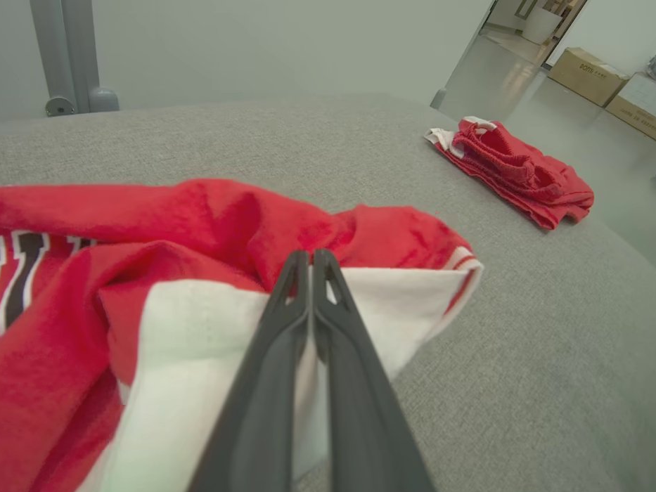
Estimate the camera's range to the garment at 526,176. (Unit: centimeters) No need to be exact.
33 cm.
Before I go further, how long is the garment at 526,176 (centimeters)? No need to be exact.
16 cm.
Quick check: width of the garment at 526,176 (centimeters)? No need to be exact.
6 cm.
